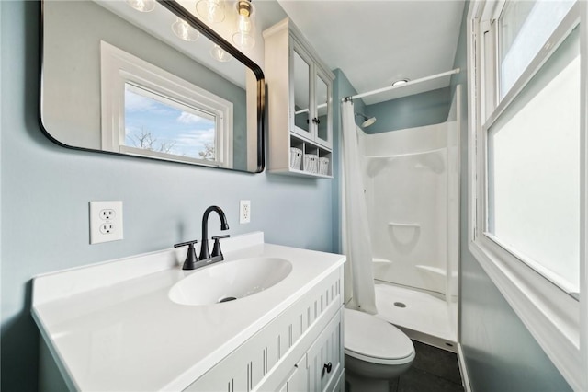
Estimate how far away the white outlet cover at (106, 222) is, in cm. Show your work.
Edge pixels: (106, 200), (106, 242)
Physical size ≈ 11.8 cm
Apparent size = 242 - 200 = 42 px
Focal length ≈ 210 px
Depth = focal length × physical size / apparent size = 210 × 11.8 / 42 = 59.0 cm
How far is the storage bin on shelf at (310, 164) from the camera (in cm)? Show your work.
Edge pixels: (311, 153), (311, 172)
Physical size ≈ 12.6 cm
Apparent size = 172 - 153 = 19 px
Depth = focal length × physical size / apparent size = 210 × 12.6 / 19 = 139.3 cm
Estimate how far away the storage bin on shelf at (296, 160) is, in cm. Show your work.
Edge pixels: (296, 147), (295, 170)
Physical size ≈ 12.9 cm
Apparent size = √((296 - 295)² + (170 - 147)²) = 23 px
Depth = focal length × physical size / apparent size = 210 × 12.9 / 23 = 117.8 cm
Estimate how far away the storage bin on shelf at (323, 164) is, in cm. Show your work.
Edge pixels: (324, 157), (323, 174)
Physical size ≈ 13.0 cm
Apparent size = √((324 - 323)² + (174 - 157)²) = 17 px
Depth = focal length × physical size / apparent size = 210 × 13.0 / 17 = 160.6 cm
